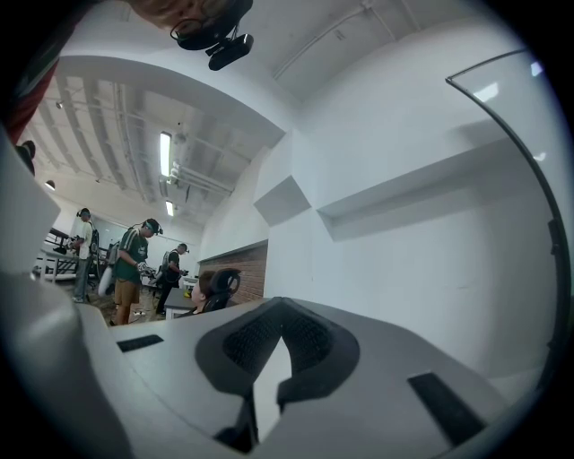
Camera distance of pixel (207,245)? Somewhere near 349.8 centimeters.
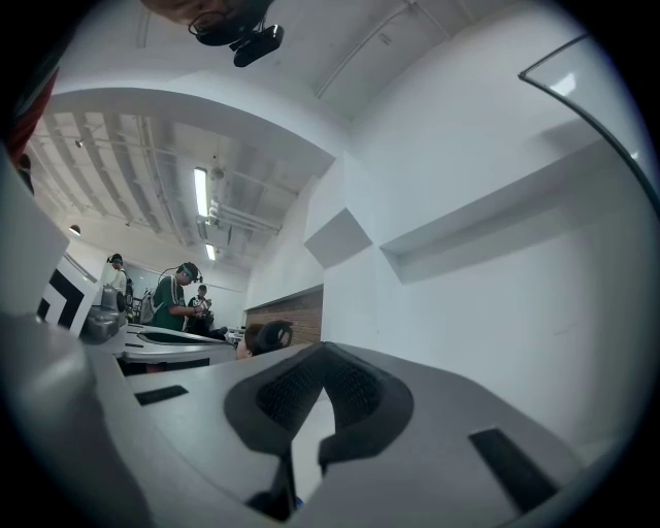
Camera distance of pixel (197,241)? Somewhere near 450.9 centimeters.
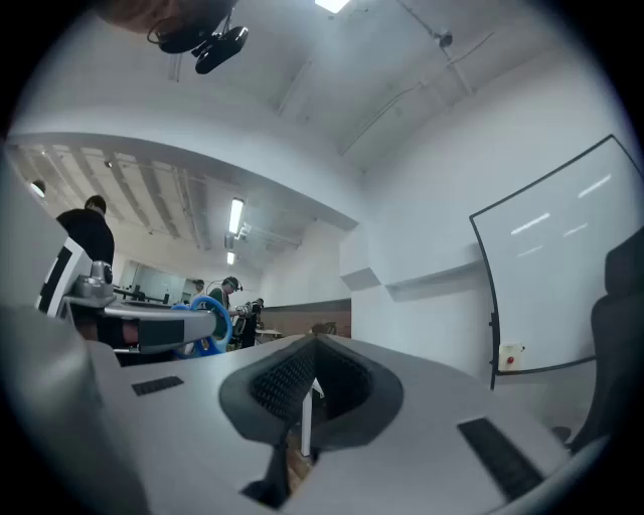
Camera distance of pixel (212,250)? Somewhere near 557.7 centimeters.
